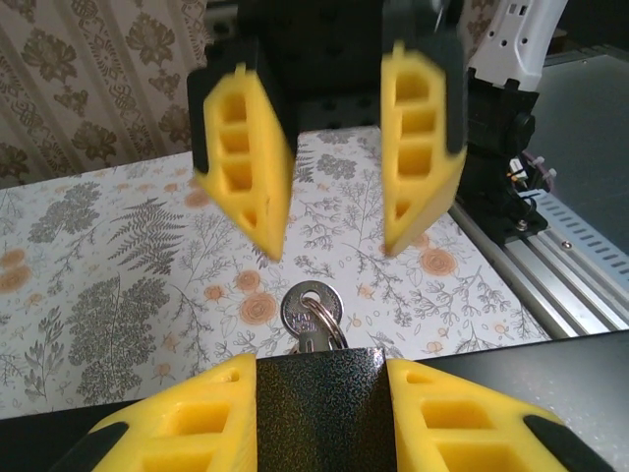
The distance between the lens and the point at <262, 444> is 0.08 metres.
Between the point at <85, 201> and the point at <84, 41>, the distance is 0.23 metres.
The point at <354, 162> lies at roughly 0.58 metres from the camera.
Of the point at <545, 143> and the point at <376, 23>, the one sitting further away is the point at <545, 143>.
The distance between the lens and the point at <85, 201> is 0.55 metres.
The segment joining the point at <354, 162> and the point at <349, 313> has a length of 0.27 metres.
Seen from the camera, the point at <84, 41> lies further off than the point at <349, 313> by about 0.16 metres.
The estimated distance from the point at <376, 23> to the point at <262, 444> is 0.13 metres.
